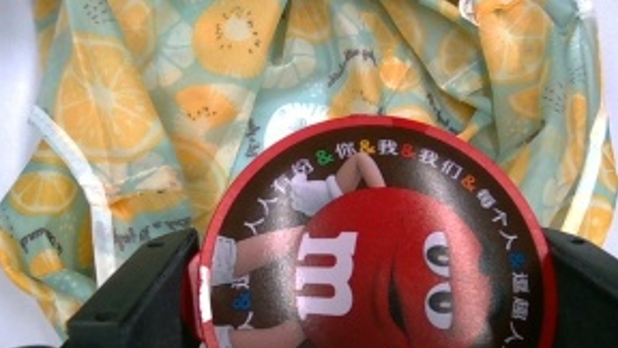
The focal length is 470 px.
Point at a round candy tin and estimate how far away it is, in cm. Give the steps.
Pixel: (376, 284)
Edges: (198, 296), (554, 296)
Span in pixels = 554 − 198 = 356 px
True span ≈ 6.3 cm
Distance = focal length × true span / span in pixels = 470 × 6.3 / 356 = 8.3 cm
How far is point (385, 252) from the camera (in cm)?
8.3
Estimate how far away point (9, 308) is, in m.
0.20
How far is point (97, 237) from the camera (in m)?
0.17
